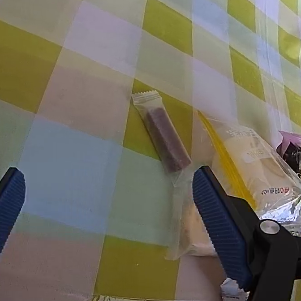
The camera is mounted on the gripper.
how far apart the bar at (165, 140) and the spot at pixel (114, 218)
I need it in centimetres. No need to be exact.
6 cm.

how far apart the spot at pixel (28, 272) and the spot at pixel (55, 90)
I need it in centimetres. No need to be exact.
11 cm.

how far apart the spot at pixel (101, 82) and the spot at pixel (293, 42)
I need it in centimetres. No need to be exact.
36 cm.

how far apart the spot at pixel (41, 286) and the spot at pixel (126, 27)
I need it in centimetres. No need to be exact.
20 cm.

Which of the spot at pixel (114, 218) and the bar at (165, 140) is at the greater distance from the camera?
The bar at (165, 140).

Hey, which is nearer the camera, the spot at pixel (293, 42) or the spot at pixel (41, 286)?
The spot at pixel (41, 286).

